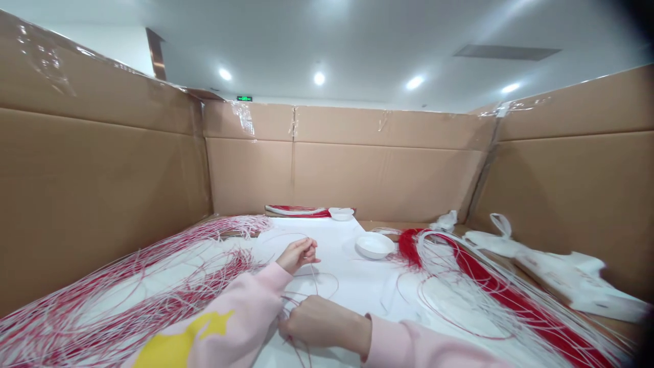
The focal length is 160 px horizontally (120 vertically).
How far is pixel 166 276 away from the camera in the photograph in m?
0.36

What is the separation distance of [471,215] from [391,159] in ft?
1.82

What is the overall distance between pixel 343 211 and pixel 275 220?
1.017 feet

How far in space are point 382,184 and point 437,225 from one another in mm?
326

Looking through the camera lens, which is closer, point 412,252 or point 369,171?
point 412,252

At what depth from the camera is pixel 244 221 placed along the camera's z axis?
61.8cm

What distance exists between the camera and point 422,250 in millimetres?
519

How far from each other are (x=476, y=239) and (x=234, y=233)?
895 mm

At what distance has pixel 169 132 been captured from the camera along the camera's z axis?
1.659 feet

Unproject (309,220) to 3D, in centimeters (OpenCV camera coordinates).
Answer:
(-4.7, 22.5, 72.0)

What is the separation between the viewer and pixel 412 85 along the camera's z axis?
11.883 feet

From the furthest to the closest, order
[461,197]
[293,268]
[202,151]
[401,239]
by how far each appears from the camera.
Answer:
[461,197]
[202,151]
[401,239]
[293,268]

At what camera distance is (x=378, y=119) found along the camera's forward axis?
0.62 metres

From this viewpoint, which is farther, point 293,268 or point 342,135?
point 342,135

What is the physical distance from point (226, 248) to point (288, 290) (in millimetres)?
267

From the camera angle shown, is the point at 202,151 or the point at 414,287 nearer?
the point at 414,287

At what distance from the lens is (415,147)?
656mm

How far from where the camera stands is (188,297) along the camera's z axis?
31.1 centimetres

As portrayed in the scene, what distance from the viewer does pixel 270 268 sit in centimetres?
29.4

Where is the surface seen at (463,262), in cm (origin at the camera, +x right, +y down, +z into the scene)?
(42.8, 31.5, 47.7)

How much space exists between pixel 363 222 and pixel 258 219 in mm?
461

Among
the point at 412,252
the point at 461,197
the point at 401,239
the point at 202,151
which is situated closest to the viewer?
the point at 412,252

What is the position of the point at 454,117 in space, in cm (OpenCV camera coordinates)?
(52.7, -34.1, 62.7)
